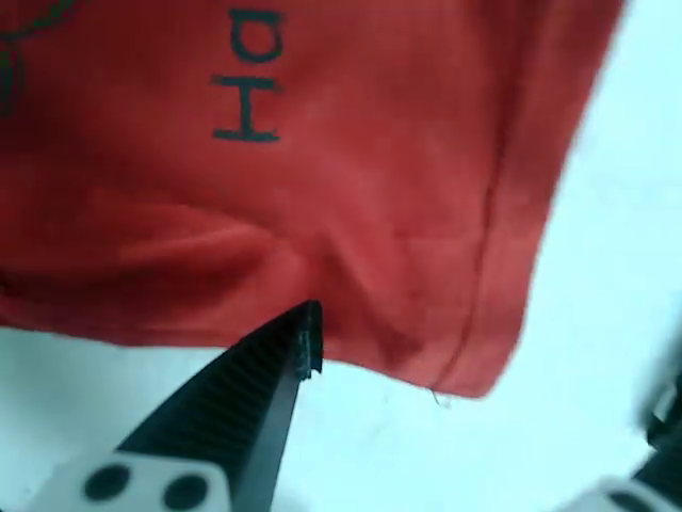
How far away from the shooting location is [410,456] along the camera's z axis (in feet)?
0.708

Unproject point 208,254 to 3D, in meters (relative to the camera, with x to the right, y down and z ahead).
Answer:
(-0.046, -0.001, 0.157)

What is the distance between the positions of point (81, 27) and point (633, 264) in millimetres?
174

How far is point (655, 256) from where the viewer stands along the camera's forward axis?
15.2 centimetres

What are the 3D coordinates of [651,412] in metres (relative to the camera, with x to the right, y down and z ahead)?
(0.121, 0.062, 0.193)

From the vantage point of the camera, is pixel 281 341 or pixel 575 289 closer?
pixel 281 341

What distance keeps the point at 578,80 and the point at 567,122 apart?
1.1 centimetres

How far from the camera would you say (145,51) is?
0.127m

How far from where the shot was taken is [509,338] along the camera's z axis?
0.572 feet

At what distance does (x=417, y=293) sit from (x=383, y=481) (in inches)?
4.45

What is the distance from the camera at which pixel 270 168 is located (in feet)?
0.467

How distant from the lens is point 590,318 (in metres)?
0.167

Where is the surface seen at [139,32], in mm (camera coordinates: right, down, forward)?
(-54, -58, 125)

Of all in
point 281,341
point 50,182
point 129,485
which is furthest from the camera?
point 50,182

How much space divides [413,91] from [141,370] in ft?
0.487

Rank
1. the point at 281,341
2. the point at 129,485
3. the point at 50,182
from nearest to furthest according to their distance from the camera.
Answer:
the point at 129,485
the point at 281,341
the point at 50,182

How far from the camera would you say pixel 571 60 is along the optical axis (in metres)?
0.121

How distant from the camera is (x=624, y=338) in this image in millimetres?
172

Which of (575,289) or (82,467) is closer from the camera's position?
(82,467)

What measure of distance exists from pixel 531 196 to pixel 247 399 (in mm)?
99

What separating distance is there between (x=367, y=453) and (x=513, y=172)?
5.61 inches

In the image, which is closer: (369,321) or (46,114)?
(46,114)

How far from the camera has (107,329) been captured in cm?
17.8
